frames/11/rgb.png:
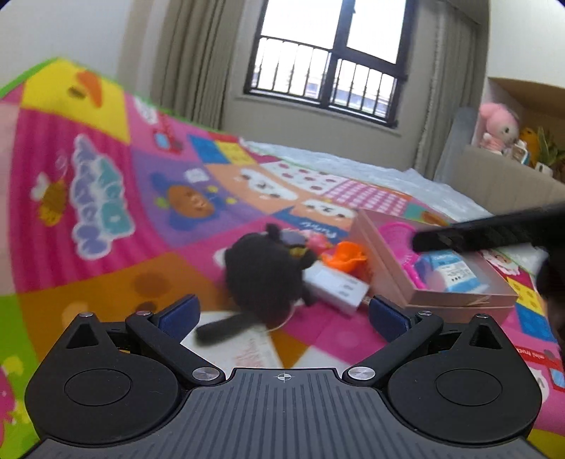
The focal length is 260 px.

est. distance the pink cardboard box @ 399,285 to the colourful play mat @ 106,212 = 319 mm
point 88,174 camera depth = 232 mm
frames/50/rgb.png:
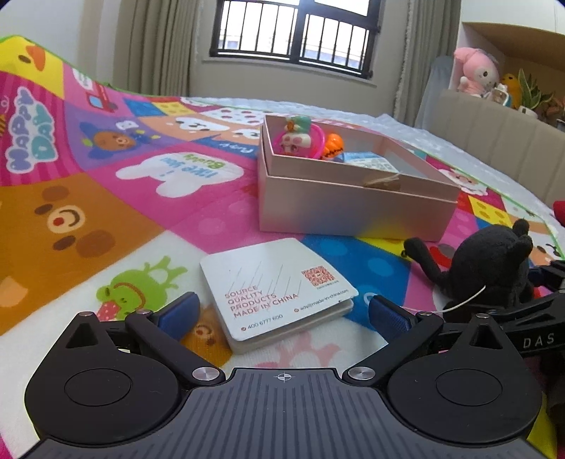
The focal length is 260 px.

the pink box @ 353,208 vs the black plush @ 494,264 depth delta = 77 mm
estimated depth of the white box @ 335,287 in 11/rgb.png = 267 mm
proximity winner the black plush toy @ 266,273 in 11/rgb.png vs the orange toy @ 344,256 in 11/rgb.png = the black plush toy
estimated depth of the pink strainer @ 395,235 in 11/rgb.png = 360 mm
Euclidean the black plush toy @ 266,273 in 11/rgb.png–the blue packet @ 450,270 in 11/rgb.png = 254 mm
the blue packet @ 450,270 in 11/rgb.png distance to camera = 304 mm
